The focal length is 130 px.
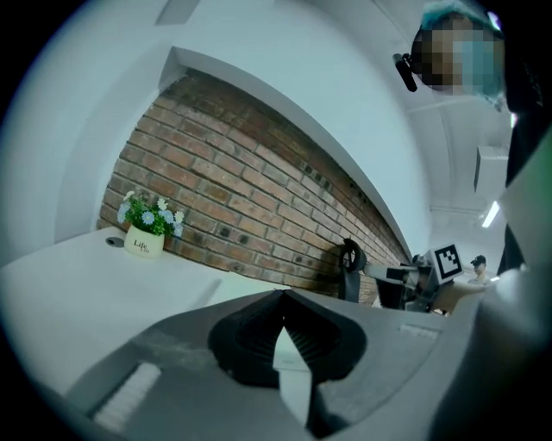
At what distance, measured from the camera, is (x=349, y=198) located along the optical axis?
72.4cm

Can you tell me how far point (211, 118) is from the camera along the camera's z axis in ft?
1.232

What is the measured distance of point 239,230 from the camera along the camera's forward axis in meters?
0.480

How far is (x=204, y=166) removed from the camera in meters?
0.399

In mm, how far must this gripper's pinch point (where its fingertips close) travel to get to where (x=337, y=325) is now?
59

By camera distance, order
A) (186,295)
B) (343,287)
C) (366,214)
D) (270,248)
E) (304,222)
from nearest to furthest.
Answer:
(186,295), (343,287), (270,248), (304,222), (366,214)

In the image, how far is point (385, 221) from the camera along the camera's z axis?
991mm

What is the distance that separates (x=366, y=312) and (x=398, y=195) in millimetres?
1118

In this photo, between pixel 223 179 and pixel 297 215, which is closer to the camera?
pixel 223 179

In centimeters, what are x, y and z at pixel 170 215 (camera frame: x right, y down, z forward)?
(-29.1, -2.0, 29.0)

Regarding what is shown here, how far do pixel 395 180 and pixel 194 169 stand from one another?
3.846 ft

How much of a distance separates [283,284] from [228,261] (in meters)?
0.288

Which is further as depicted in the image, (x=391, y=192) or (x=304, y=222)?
(x=391, y=192)

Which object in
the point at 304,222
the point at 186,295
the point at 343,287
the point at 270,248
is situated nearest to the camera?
the point at 186,295

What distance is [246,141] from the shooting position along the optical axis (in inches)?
17.55

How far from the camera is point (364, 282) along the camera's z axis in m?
0.959

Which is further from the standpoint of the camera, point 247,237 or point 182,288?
point 247,237

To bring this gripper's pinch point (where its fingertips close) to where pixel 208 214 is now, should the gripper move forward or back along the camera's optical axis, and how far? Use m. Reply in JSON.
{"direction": "forward", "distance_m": 0.316}

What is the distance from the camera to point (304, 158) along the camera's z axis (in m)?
0.559

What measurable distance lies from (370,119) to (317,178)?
487 mm

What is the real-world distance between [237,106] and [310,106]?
28.6 centimetres

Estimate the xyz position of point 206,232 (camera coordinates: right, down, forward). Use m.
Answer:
(-0.259, 0.032, 0.429)

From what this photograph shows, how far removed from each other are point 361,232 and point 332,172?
19.20 inches

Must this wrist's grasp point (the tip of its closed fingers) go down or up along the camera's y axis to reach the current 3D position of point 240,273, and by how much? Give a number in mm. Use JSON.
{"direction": "down", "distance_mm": 152}

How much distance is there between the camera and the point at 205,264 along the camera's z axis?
1.436ft

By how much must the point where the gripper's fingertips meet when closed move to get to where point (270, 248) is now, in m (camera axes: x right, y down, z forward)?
(-0.045, 0.054, 0.434)

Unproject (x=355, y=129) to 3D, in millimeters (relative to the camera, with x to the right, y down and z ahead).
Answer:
(359, -441, 481)
